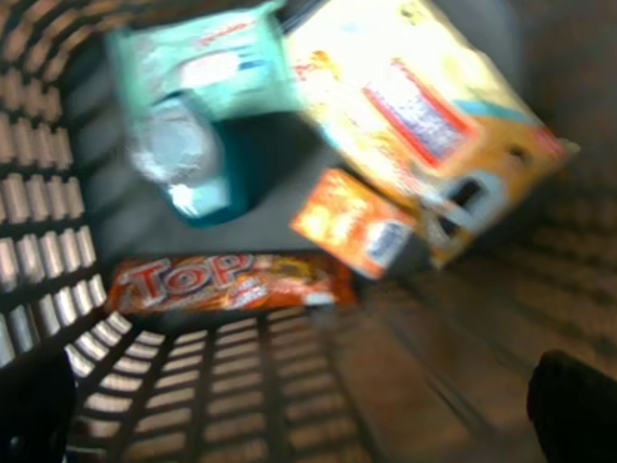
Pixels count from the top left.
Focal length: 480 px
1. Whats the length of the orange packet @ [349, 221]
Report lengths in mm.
75
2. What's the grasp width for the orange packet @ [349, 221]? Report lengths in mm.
53
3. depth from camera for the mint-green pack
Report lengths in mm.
340
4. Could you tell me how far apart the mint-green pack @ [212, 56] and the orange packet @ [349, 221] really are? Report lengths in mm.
152
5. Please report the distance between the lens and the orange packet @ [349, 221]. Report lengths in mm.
348
